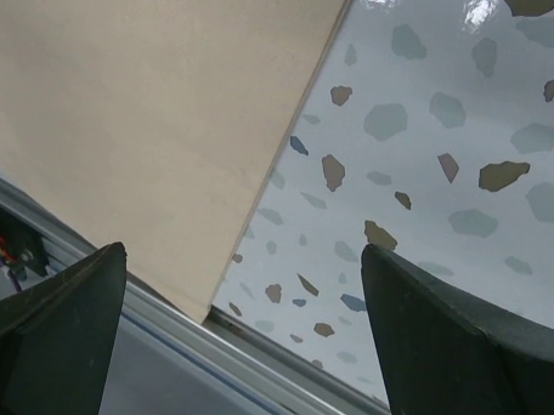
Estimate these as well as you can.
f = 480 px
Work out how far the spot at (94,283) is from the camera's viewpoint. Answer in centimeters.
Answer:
Around 11.5cm
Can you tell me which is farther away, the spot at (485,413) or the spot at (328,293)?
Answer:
The spot at (328,293)
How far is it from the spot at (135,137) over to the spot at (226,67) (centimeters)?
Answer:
Around 9.7cm
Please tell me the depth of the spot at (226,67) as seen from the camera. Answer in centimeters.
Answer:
Around 22.6cm
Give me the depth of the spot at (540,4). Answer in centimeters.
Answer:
Around 15.3cm
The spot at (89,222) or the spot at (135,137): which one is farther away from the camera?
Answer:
The spot at (89,222)
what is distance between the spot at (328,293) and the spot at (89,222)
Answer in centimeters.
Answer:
Around 22.1cm
